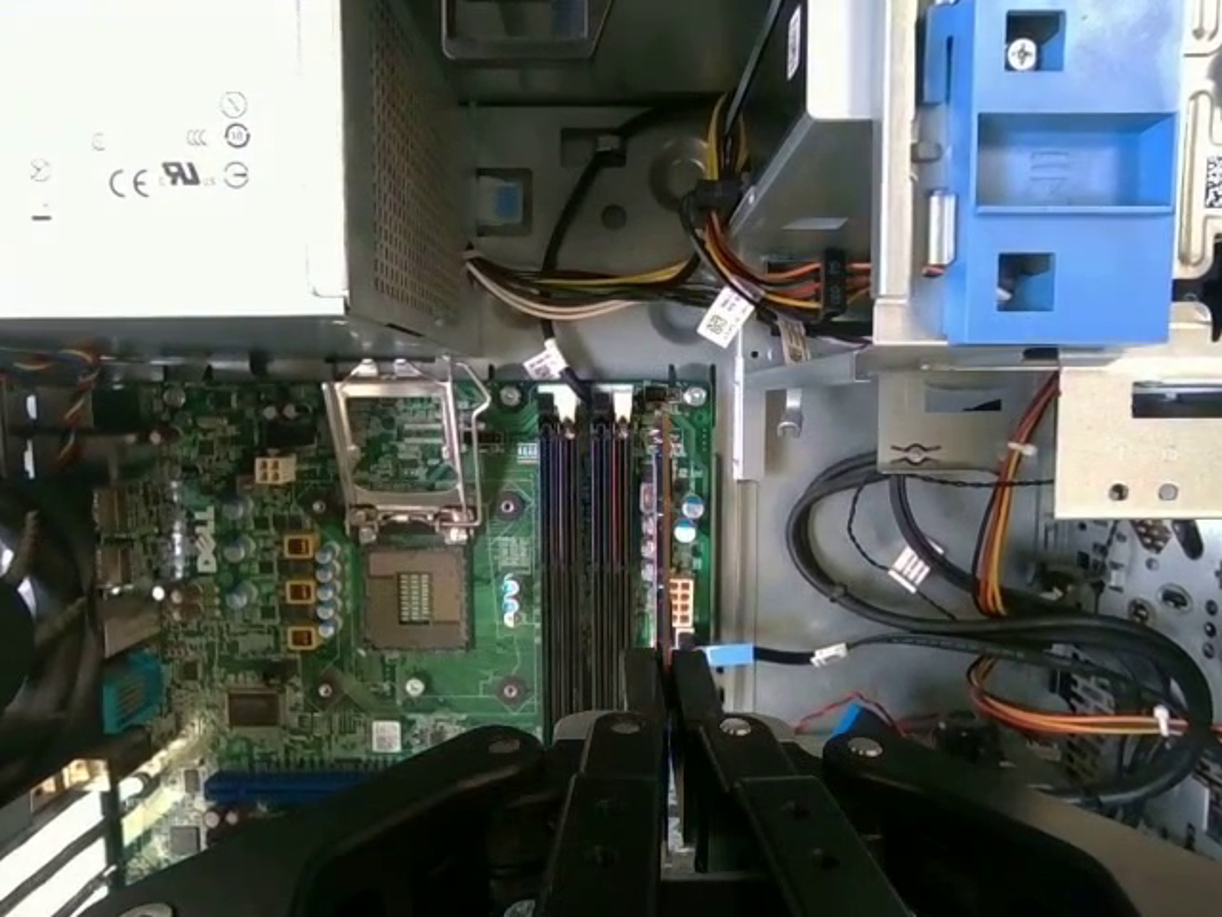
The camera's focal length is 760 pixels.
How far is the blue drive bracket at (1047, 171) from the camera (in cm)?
13.6
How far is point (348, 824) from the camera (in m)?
0.089
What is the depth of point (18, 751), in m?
0.218
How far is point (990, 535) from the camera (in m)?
0.252
